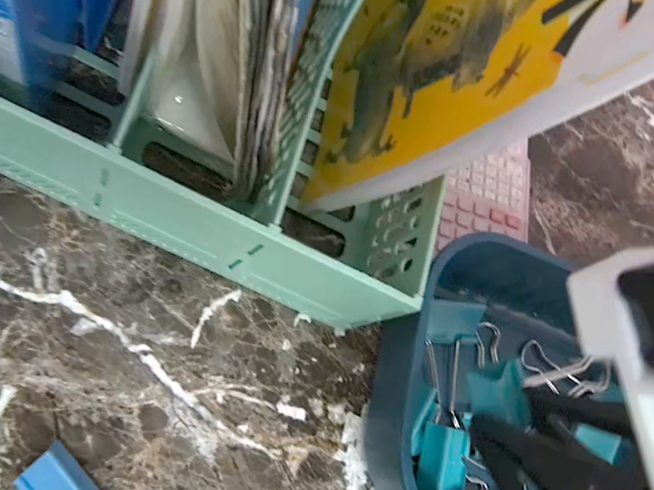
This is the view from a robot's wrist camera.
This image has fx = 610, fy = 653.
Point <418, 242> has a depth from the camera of 33.1 cm.
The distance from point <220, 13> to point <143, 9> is 5.0 cm.
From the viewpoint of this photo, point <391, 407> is 33.8 cm away.
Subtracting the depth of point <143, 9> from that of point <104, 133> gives 7.3 cm.
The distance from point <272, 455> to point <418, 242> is 13.8 cm.
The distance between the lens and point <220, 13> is 24.3 cm.
